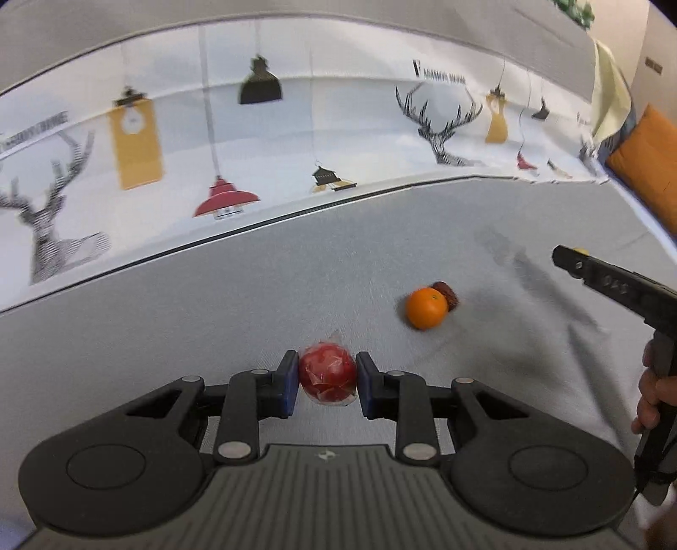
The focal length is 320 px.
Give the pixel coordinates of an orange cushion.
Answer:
[647,164]

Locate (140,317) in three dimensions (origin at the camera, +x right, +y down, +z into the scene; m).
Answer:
(-0.173, 0.032, 0.251)

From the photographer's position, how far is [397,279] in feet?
1.022

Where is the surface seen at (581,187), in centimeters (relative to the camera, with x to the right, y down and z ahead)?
(62.0, -23.5, 56.3)

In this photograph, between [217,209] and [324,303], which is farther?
[217,209]

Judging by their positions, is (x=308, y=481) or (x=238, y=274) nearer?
(x=308, y=481)

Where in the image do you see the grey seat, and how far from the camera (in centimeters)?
(211, 297), 27.6 centimeters

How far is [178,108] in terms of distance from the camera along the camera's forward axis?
31.1cm

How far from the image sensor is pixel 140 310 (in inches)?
10.09

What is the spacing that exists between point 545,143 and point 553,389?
649 mm

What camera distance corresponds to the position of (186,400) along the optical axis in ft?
0.261

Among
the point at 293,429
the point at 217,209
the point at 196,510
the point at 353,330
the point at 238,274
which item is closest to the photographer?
the point at 196,510

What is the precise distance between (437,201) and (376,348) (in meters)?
0.245

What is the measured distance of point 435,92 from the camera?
0.425 m

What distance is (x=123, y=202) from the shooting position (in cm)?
32.3

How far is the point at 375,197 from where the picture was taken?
0.393 meters

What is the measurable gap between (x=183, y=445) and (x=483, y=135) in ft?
2.105

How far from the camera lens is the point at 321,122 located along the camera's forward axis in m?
0.398

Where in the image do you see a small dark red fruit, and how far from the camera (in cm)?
(449, 291), 28.7 cm

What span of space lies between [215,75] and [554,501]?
1.440ft
